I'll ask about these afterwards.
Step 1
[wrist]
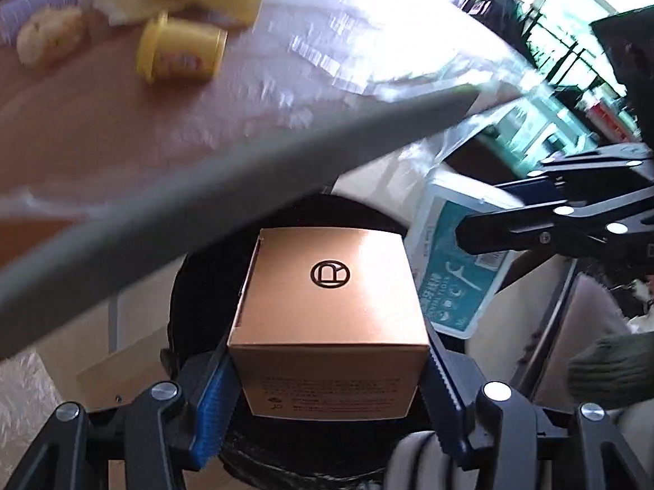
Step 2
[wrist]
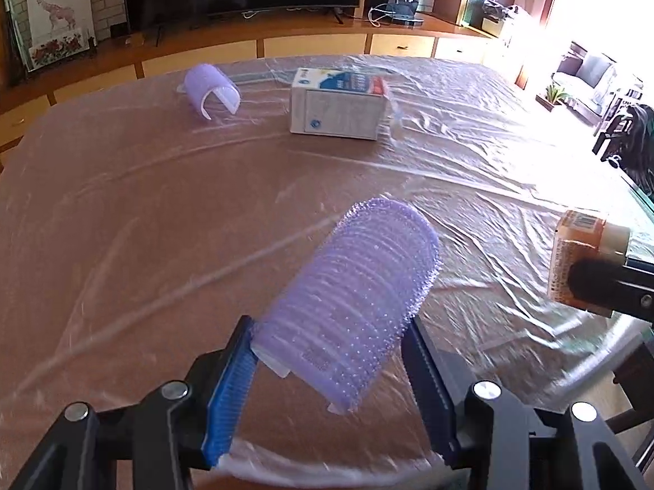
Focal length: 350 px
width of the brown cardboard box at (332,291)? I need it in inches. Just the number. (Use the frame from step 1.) 2.2
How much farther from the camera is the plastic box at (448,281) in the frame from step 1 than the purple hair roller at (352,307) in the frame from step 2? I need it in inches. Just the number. 2.8
